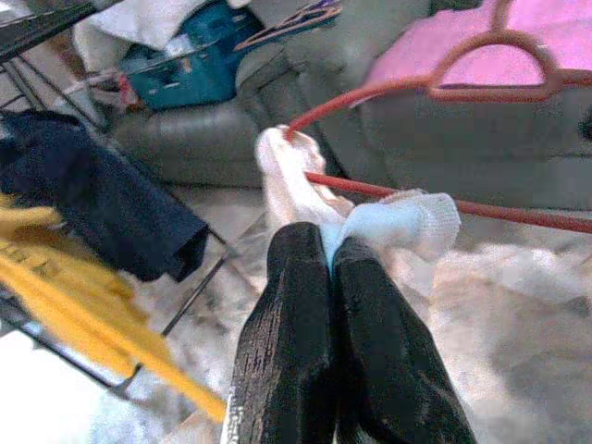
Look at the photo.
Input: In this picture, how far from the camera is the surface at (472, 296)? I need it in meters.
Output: The surface at (472, 296) sits about 0.880 meters away.
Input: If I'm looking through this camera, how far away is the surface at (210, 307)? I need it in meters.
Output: Around 1.196 meters.
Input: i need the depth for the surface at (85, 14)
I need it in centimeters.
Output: Roughly 63.1 centimeters.
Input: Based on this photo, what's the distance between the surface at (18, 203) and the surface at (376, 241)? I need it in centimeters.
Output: I'd say 59.2 centimeters.
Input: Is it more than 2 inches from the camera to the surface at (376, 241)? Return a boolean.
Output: True
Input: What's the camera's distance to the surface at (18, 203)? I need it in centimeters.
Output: The depth is 51.8 centimeters.
